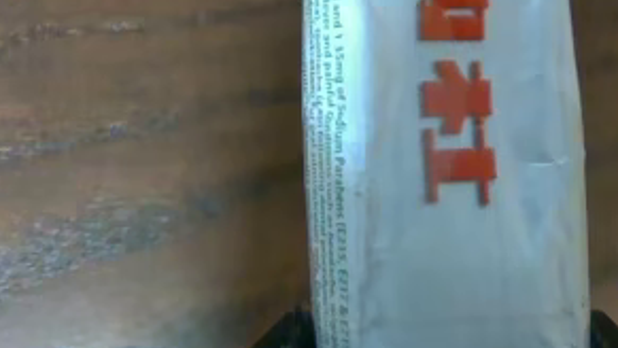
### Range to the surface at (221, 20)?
Looks like 11.5 centimetres.

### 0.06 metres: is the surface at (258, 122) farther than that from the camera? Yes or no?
Yes.

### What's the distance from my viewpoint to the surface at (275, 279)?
11.7 centimetres or so.

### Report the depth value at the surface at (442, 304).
It's roughly 7.9 centimetres from the lens.

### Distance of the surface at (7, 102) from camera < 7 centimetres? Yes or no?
No.

